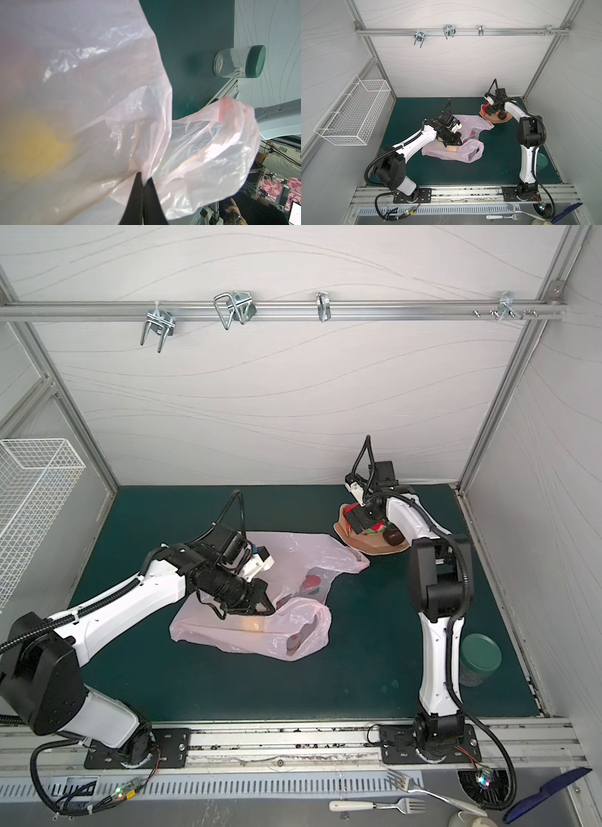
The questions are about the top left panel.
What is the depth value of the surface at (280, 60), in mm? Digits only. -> 475
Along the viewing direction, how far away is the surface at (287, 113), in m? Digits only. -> 0.266
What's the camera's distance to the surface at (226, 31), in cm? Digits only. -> 43.9
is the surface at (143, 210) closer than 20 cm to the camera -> yep
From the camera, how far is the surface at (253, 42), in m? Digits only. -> 0.495
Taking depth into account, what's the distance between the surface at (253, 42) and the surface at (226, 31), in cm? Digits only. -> 14.0
